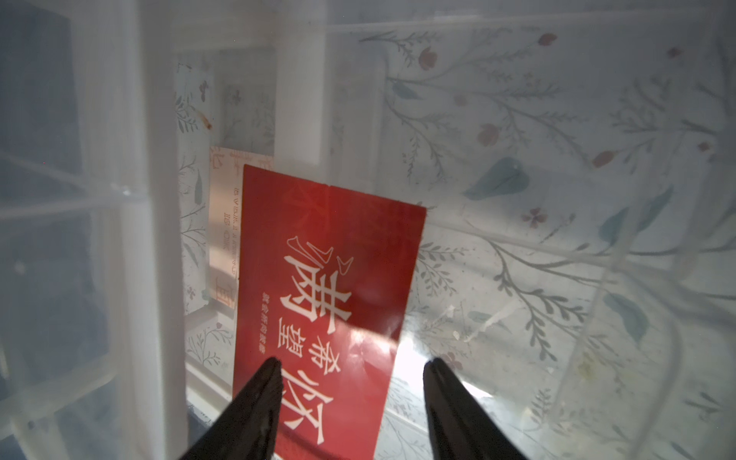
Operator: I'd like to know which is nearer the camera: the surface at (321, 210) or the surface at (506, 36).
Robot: surface at (321, 210)
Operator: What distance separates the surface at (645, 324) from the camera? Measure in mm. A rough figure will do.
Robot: 127
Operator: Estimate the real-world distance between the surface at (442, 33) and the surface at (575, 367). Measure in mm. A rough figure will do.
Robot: 191
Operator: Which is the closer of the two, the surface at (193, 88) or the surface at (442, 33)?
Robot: surface at (442, 33)
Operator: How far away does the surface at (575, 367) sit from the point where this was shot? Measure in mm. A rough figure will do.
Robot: 142
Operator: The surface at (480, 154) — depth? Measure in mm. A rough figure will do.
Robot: 149
